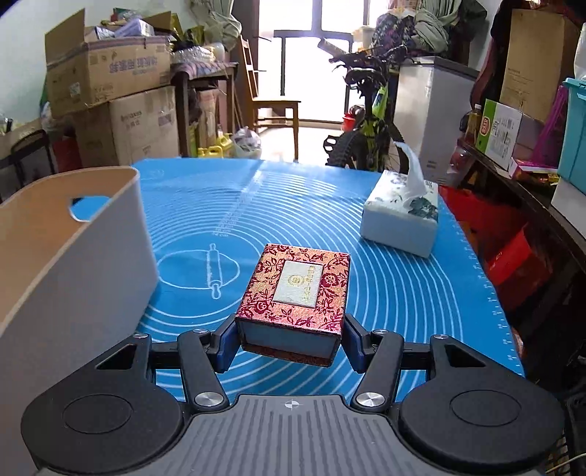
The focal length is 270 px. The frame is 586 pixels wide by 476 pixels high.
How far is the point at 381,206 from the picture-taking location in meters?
0.292

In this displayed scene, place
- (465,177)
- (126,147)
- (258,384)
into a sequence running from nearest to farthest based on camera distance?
(258,384) < (126,147) < (465,177)

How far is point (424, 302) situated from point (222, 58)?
1711mm

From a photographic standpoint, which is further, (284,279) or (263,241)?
(263,241)

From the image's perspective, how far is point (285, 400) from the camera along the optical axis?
0.190 ft

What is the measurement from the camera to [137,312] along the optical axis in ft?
0.661

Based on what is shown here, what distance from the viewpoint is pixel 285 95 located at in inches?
103.81

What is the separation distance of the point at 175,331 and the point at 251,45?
2.352 m

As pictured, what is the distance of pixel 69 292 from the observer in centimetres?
11.6

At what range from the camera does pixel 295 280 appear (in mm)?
129

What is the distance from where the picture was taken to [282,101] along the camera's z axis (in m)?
1.623

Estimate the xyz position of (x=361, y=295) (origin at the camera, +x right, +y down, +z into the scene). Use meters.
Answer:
(0.065, 0.036, 0.252)

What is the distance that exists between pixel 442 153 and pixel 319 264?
1342 mm

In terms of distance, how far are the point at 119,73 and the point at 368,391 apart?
1.046m

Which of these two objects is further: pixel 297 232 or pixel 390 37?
pixel 390 37

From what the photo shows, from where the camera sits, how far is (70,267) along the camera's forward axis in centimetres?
11.5

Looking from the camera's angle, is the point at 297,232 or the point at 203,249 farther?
the point at 297,232

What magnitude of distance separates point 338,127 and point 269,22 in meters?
1.382

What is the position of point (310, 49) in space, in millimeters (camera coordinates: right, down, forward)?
(195, -2209, 2297)

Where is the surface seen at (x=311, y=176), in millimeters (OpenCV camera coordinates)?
(35, -144, 473)

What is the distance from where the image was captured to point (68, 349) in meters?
0.113

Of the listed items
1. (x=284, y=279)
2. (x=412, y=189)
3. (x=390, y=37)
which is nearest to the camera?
(x=284, y=279)
